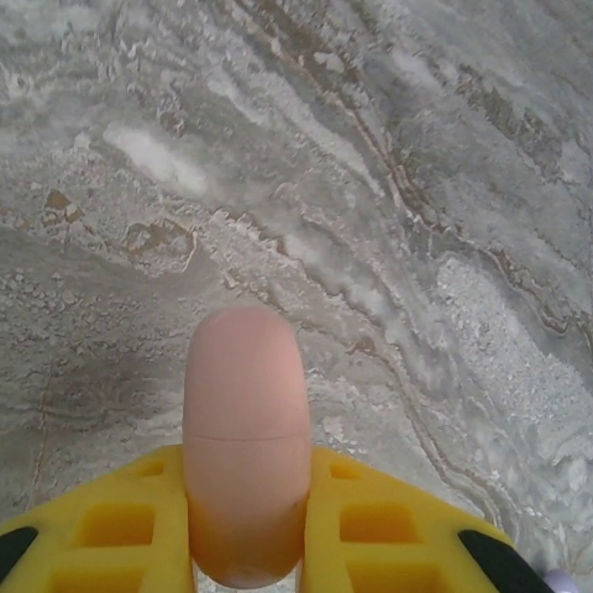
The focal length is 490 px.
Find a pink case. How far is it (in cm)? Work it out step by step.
Location: (245, 420)
Edge pixels: (183, 446), (311, 446)
Apparent span = 311 - 183 = 128 px
Actual span ≈ 1.9 cm
Distance from the camera = focal length · actual span / apparent span = 490 · 1.9 / 128 = 7.3 cm
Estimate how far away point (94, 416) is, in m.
0.120
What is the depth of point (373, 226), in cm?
19.5
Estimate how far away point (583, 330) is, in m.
0.296
